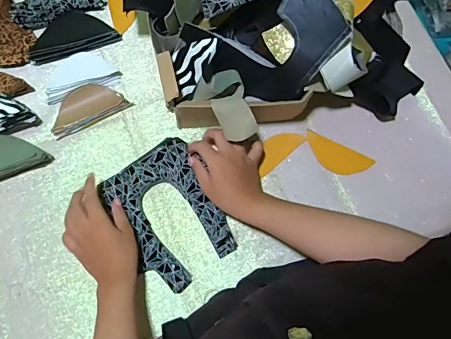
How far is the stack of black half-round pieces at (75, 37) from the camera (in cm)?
66.7
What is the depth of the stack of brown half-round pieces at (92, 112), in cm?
64.1
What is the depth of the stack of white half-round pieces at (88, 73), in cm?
65.3
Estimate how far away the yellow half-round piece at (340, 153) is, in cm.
61.9
